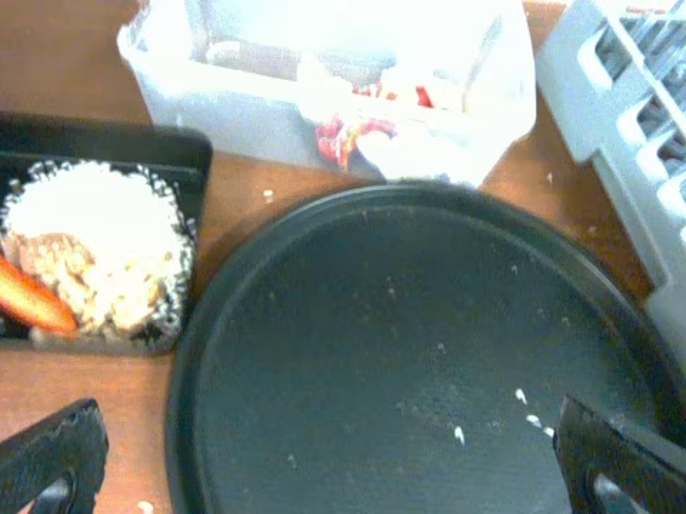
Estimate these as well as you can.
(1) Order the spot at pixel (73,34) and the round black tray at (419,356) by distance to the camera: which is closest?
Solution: the round black tray at (419,356)
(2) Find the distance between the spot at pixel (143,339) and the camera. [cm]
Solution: 31.7 cm
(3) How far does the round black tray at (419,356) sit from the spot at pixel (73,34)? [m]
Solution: 0.462 m
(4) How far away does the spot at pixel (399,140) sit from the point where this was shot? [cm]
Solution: 35.6 cm
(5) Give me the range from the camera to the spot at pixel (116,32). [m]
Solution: 0.473 m
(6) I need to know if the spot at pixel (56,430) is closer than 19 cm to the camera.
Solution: yes
